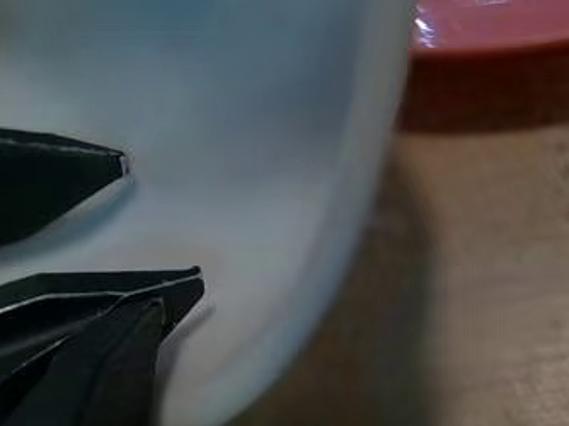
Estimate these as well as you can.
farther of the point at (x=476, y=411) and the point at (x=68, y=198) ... the point at (x=68, y=198)
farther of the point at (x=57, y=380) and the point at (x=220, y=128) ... the point at (x=220, y=128)
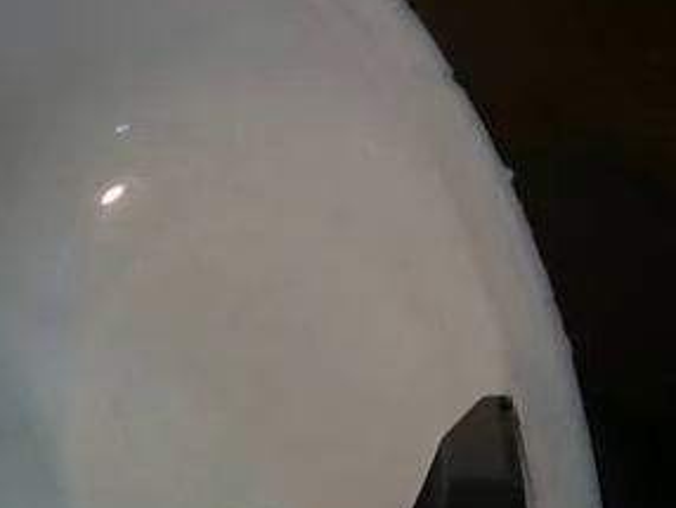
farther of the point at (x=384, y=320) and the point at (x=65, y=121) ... the point at (x=65, y=121)
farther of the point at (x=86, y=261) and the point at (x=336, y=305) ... the point at (x=86, y=261)
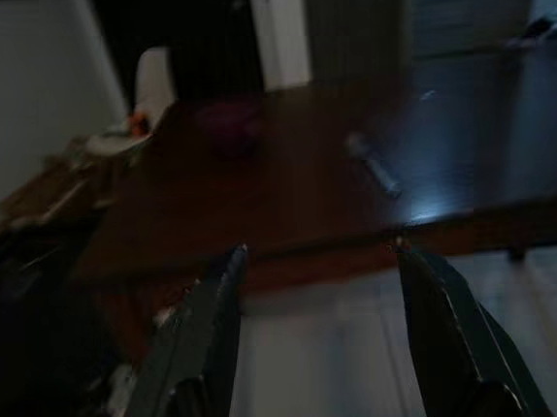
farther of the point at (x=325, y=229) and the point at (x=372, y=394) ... the point at (x=372, y=394)
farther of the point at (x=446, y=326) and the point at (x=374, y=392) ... the point at (x=374, y=392)
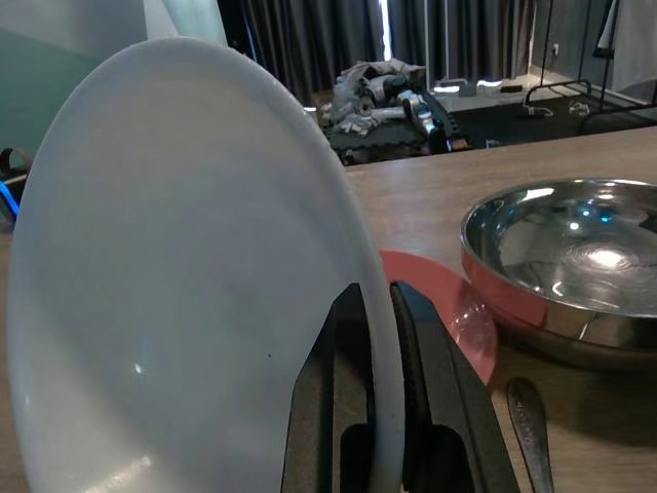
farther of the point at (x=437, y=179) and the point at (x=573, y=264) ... the point at (x=437, y=179)
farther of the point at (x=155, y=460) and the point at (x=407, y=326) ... the point at (x=155, y=460)
